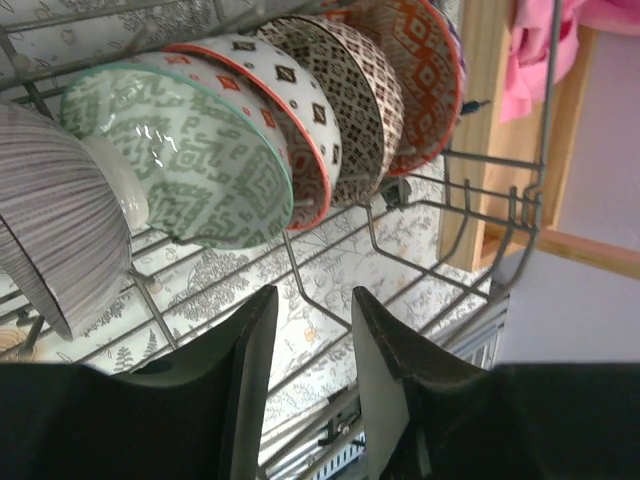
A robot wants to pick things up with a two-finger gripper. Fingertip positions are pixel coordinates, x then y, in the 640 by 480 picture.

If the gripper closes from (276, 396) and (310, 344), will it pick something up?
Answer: No

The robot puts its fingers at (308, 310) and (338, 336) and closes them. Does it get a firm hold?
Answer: No

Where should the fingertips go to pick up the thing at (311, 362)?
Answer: [[276, 369], [318, 365]]

